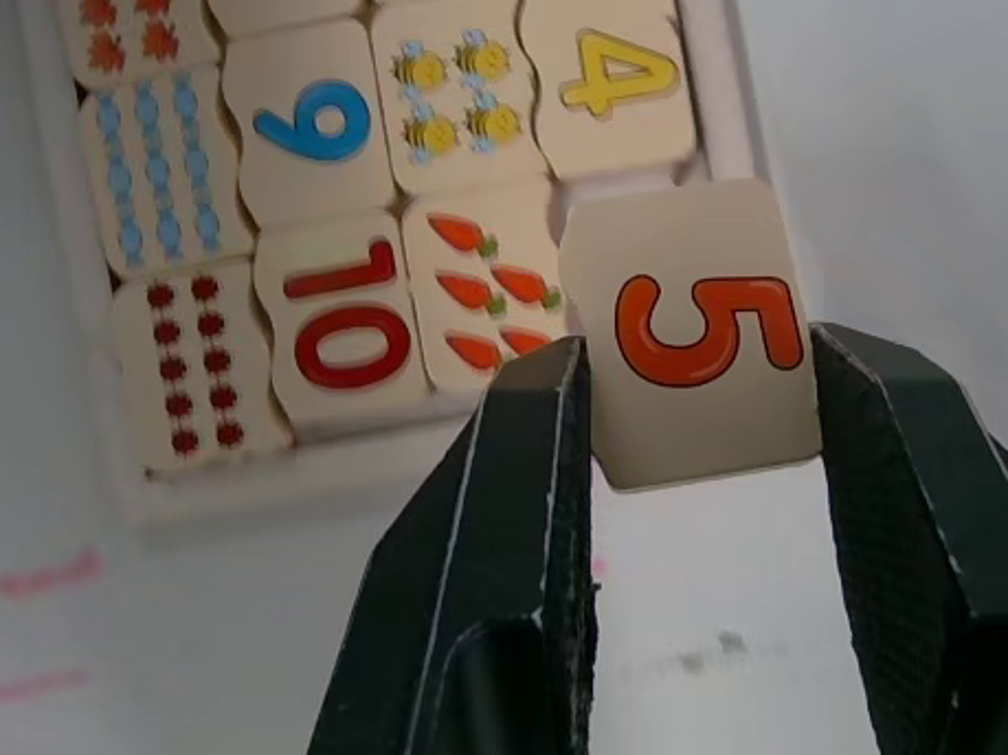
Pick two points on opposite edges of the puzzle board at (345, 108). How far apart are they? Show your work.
True size ≈ 12.9 cm
Endpoints: (48, 158), (737, 43)
Size in pixels = √((737 − 48)² + (158 − 43)²) = 699 px
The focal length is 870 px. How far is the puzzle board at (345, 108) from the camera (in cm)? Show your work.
Depth = focal length × true size ÷ size in pixels = 870 × 12.9 ÷ 699 = 16.1 cm
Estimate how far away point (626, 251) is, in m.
0.103
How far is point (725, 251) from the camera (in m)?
0.102
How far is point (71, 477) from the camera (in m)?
0.161
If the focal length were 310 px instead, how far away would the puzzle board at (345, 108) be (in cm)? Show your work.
Depth = focal length × true size ÷ size in pixels = 310 × 12.9 ÷ 699 = 5.7 cm
